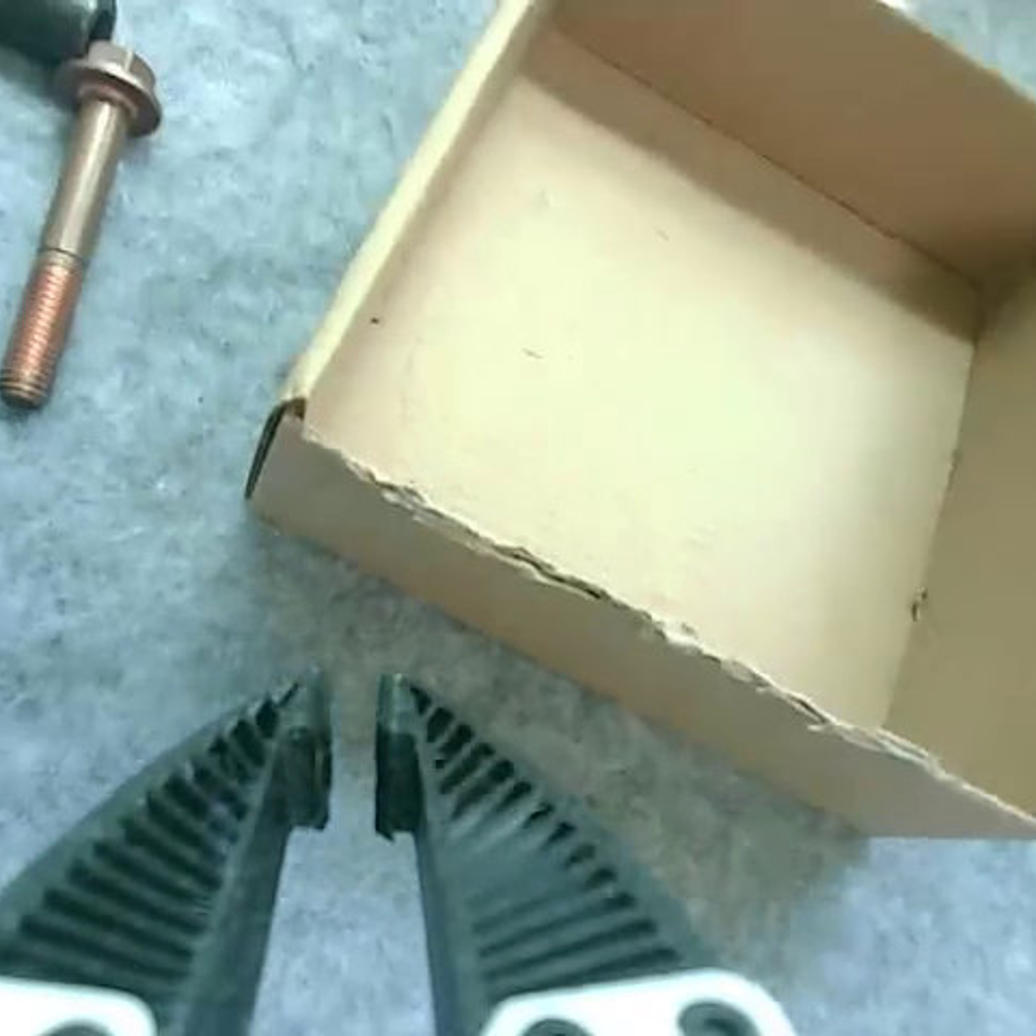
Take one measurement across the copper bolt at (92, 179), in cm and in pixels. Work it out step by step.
Physical size ≈ 6.9 cm
Opposite edges: (53, 381), (119, 46)
Size in the image = sqrt((119 - 53)^2 + (381 - 46)^2) = 341 px
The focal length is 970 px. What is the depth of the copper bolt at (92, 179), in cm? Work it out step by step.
Distance = focal length * physical size / size in the image = 970 * 6.9 / 341 = 19.6 cm
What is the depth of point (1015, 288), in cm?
25.1
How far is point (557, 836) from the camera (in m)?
0.098
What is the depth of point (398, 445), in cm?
20.3
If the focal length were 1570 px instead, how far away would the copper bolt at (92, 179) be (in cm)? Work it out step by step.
Distance = focal length * physical size / size in the image = 1570 * 6.9 / 341 = 31.8 cm
